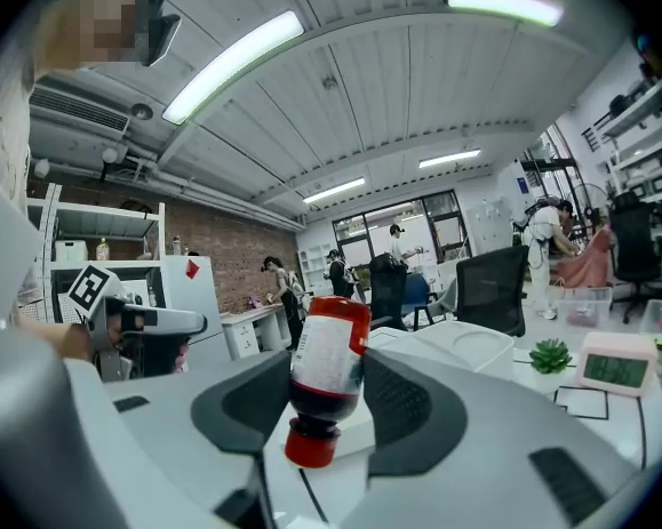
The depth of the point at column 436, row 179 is twelve feet.
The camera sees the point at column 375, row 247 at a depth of fourteen feet.
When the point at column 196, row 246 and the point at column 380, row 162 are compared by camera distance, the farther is the point at column 380, row 162.
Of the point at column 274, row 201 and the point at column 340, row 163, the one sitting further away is the point at column 274, row 201.
